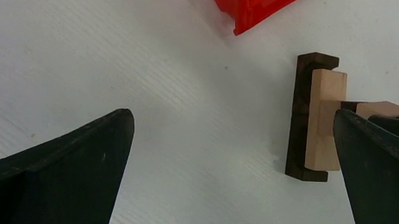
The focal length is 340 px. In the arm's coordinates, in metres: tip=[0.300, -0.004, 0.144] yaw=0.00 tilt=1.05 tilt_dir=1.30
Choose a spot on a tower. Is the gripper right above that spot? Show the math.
Tower: at (317, 120)
Going straight down, the gripper lands at: (162, 129)
Gap right in the image ≈ 0.129 m
Gap up in the image ≈ 0.009 m
Image right, in the arm's axes = (cos(yaw), sin(yaw)) = (cos(0.00), sin(0.00)) = (1.000, 0.000)
Image up, in the arm's axes = (-sin(yaw), cos(yaw)) = (0.000, 1.000)
Move = gap right · image right + gap up · image up = 0.129 · (1.000, 0.000) + 0.009 · (0.000, 1.000) = (0.129, 0.009) m
Target = tip + move = (0.300, -0.004) + (0.129, 0.009) = (0.429, 0.005) m
Distance to move = √(0.129² + 0.009²) = 0.129 m
Lined up (within 0.02 m)? 0.129 ≥ 0.02, so no
